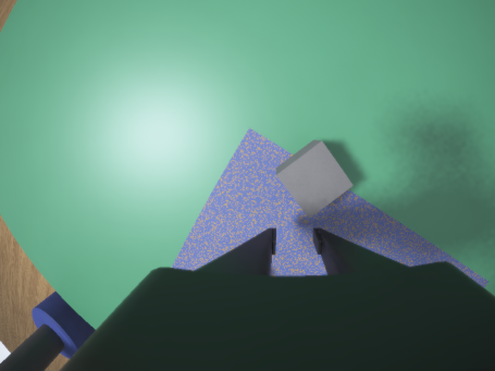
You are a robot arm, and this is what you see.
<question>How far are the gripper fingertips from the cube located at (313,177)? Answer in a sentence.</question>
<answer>I'd put it at 3 cm.</answer>
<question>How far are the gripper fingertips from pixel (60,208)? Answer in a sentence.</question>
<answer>I'd put it at 21 cm.</answer>
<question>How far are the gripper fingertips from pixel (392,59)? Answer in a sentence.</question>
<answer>I'd put it at 14 cm.</answer>
